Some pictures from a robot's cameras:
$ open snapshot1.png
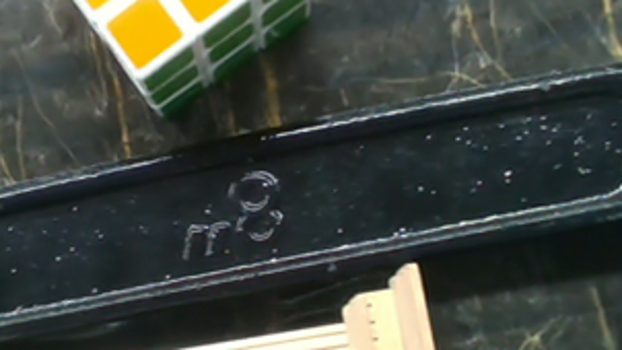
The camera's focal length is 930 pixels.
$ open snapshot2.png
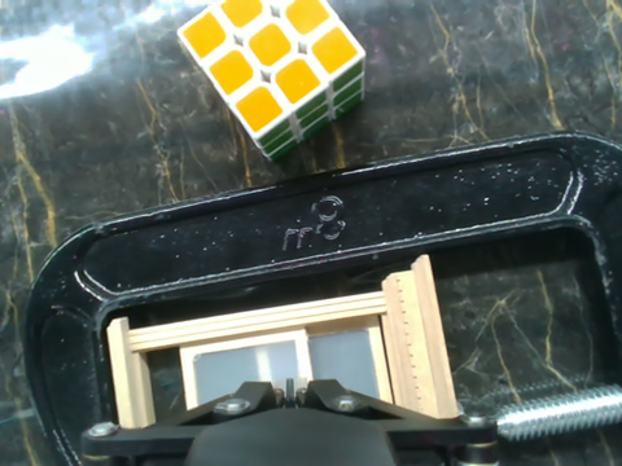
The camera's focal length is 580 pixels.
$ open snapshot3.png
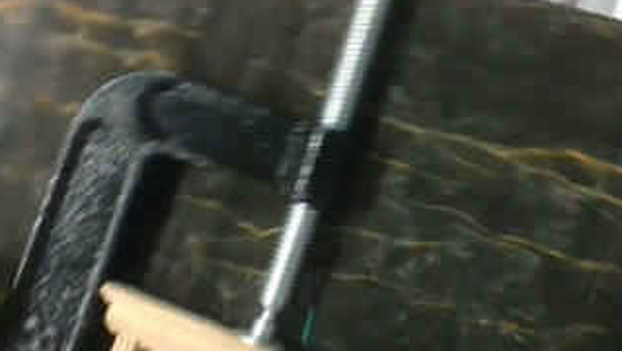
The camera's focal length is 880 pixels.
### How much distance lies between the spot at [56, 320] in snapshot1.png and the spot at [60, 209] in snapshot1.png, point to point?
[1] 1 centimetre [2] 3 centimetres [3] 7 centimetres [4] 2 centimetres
[2]

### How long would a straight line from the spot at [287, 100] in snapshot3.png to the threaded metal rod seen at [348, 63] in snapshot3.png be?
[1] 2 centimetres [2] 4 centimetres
[2]

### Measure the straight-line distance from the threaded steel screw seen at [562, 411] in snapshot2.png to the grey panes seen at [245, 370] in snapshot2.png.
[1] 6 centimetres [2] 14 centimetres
[2]

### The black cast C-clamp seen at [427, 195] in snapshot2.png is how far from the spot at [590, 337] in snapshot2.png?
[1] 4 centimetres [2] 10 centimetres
[2]

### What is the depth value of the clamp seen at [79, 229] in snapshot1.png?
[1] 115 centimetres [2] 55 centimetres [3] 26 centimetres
[3]

